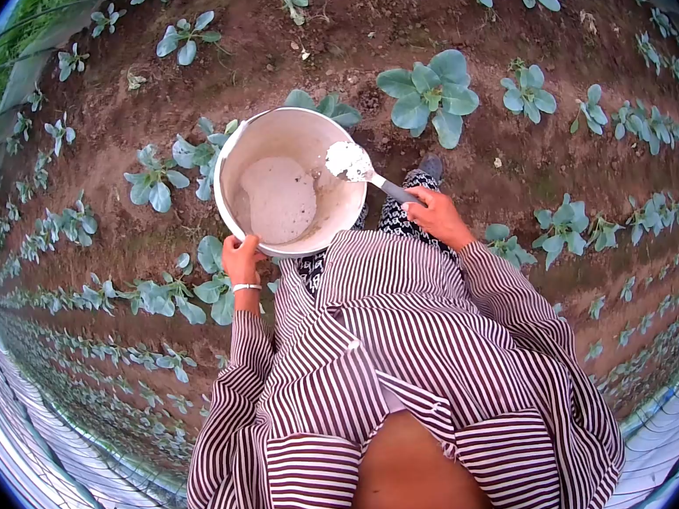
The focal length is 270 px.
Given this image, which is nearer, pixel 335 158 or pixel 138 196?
pixel 335 158

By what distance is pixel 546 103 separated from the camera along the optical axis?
2.334 feet

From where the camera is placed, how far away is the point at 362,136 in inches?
41.12

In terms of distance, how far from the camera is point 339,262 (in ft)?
1.35

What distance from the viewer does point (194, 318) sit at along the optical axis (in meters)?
1.36

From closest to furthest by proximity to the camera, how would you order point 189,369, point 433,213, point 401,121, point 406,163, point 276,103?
point 433,213 → point 401,121 → point 276,103 → point 406,163 → point 189,369

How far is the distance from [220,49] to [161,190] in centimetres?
71.5

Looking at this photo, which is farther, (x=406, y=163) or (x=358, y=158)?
(x=406, y=163)

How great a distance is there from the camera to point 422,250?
476 millimetres

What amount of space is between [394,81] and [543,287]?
1389 mm

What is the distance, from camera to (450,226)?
39.8 cm

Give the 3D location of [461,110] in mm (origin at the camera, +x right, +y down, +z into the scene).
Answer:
(430, -507, 783)

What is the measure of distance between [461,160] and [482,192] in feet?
0.58

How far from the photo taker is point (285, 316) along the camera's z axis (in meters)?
0.42

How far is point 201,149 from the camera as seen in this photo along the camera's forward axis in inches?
36.07

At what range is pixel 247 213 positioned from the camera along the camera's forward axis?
791 mm

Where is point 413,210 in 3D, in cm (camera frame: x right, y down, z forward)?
(12.5, -7.4, 43.9)

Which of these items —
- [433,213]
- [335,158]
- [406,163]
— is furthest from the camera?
[406,163]

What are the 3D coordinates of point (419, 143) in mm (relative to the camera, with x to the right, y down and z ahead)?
(338, -466, 1032)

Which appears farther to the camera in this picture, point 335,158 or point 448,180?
point 448,180

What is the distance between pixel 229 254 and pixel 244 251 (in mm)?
35

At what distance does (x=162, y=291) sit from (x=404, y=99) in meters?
1.47

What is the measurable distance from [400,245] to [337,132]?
28.3 cm
